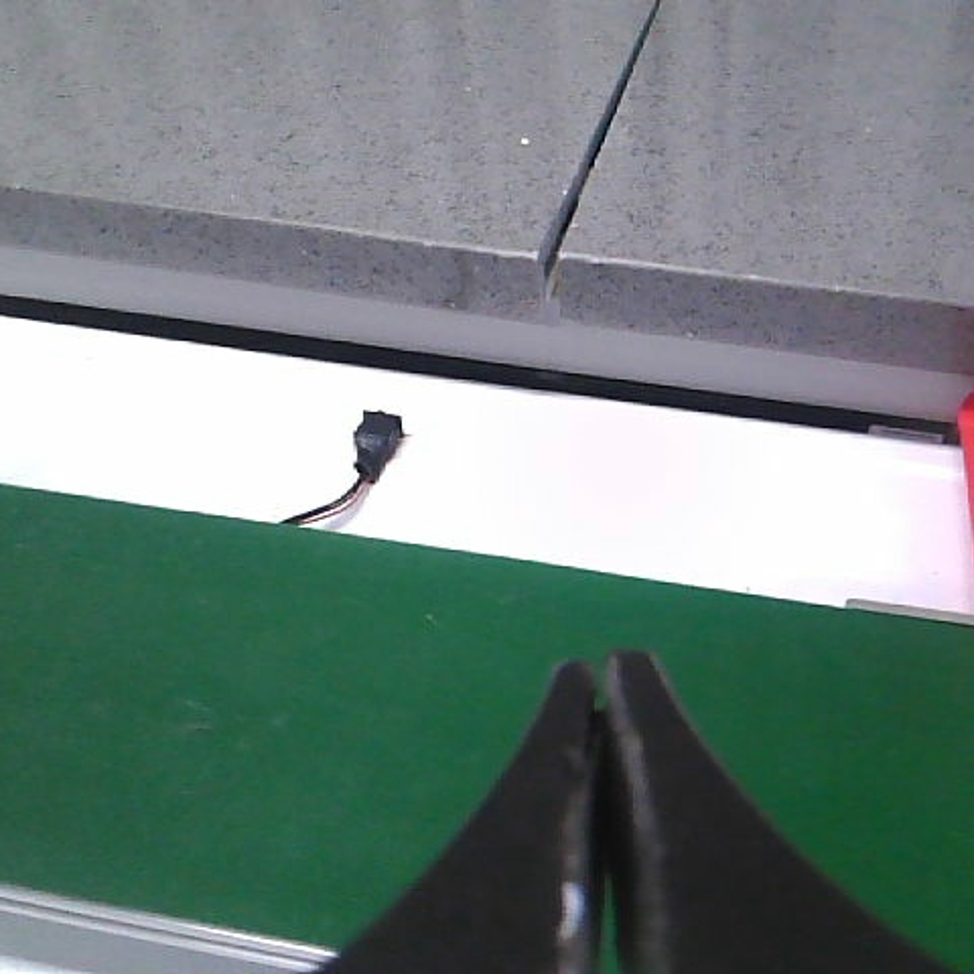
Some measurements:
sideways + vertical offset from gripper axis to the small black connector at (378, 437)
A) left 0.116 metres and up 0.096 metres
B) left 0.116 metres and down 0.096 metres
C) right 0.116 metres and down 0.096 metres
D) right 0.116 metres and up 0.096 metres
B
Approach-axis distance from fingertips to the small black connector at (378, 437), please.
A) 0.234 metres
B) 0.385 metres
B
